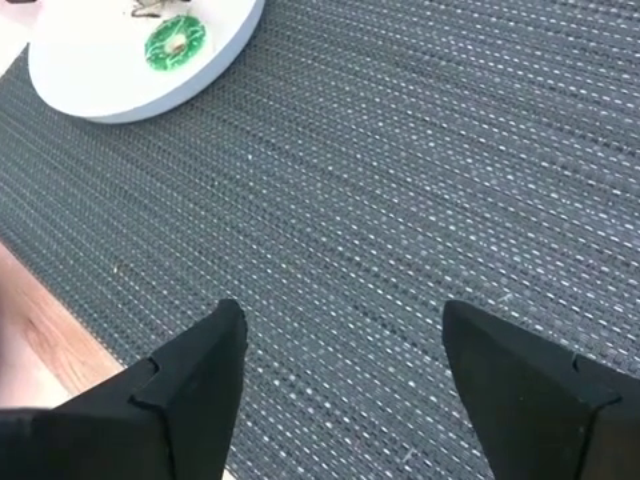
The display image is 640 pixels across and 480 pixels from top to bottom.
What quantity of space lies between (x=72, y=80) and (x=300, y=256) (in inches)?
9.37

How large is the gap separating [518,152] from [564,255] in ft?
0.182

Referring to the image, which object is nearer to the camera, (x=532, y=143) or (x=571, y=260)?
(x=571, y=260)

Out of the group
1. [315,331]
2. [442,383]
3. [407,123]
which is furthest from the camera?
[407,123]

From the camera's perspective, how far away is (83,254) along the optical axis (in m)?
0.269

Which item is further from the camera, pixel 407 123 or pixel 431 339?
pixel 407 123

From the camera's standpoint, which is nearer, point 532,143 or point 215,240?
point 532,143

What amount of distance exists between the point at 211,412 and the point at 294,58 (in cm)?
24.9

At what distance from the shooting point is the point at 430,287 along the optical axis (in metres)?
0.203

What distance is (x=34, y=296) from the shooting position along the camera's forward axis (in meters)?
0.269

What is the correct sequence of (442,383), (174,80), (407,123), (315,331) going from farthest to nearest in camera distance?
(174,80)
(407,123)
(315,331)
(442,383)

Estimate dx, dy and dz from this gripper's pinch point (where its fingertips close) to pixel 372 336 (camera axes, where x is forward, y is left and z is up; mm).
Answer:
(93, -17, -26)

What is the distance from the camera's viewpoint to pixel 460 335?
0.097m

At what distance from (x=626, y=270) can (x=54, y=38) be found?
40.5 cm

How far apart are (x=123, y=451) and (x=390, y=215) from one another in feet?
0.612

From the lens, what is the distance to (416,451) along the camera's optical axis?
0.180 metres

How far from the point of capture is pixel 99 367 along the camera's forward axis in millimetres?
237

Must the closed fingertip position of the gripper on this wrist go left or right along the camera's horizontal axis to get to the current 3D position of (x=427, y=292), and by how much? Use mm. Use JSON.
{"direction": "right", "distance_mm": 42}

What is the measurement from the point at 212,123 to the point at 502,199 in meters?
0.179

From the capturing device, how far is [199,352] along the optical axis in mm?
76

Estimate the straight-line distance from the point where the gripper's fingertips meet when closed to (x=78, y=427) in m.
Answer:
0.076

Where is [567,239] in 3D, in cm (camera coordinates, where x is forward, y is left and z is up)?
(19.4, -11.0, 0.0)

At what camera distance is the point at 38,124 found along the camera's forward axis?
0.328 metres

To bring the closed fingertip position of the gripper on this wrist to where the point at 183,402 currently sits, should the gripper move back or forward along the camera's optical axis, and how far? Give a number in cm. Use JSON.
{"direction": "back", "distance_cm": 4.6}

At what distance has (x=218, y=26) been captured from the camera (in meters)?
0.286

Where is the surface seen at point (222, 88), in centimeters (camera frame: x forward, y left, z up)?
(28.5, 6.5, 10.0)

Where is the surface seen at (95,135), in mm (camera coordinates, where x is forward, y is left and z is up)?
(305, 161, 75)
